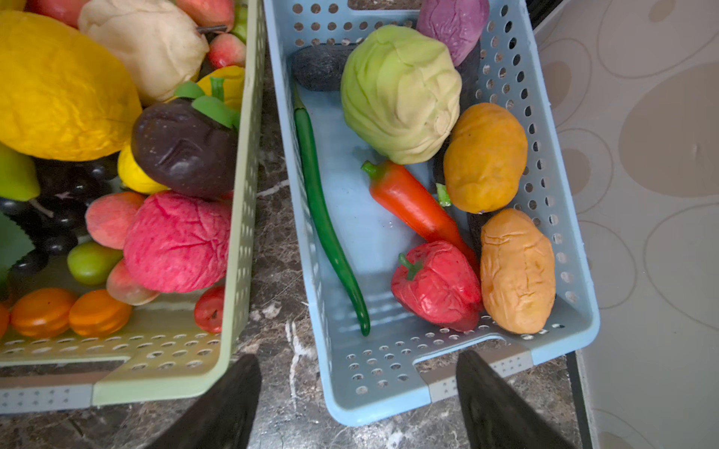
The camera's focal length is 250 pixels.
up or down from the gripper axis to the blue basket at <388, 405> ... down
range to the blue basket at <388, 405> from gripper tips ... 86 mm
